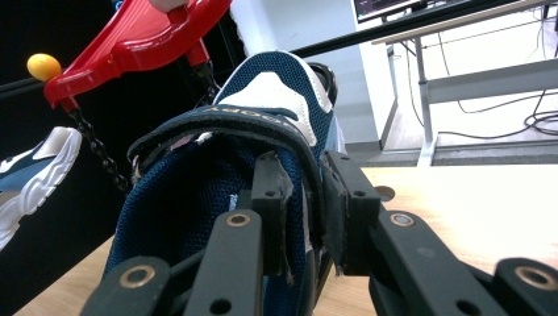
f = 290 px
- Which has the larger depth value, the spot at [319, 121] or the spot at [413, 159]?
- The spot at [413, 159] is farther.
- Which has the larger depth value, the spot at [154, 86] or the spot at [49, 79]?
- The spot at [154, 86] is farther.
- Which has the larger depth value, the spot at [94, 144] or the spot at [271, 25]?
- The spot at [271, 25] is farther.
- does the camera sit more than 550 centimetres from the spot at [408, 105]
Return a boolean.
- False
